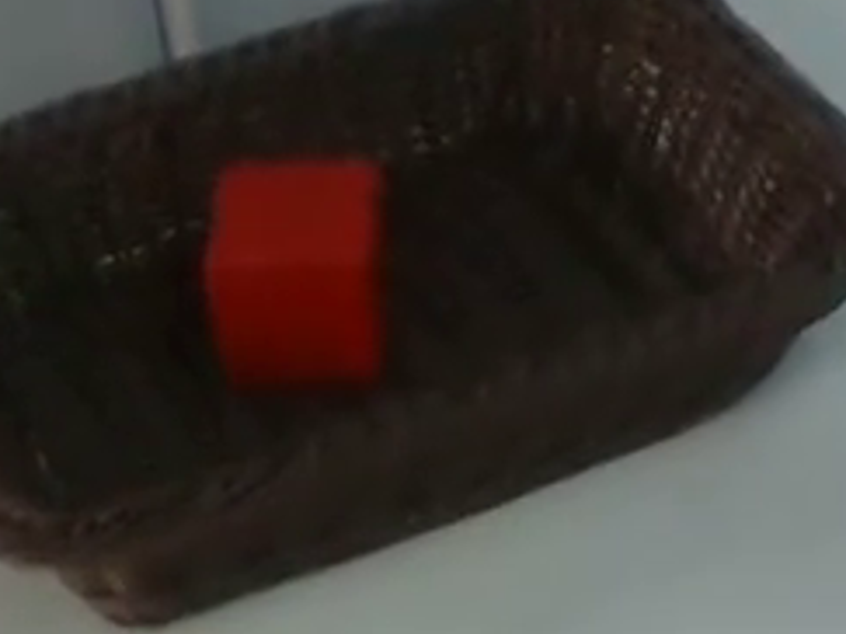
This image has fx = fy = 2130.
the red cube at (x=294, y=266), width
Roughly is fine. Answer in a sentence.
The real-world width of the red cube at (x=294, y=266) is close to 5 centimetres.
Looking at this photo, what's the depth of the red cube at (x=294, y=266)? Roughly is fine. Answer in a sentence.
The red cube at (x=294, y=266) is at a depth of 63 centimetres.
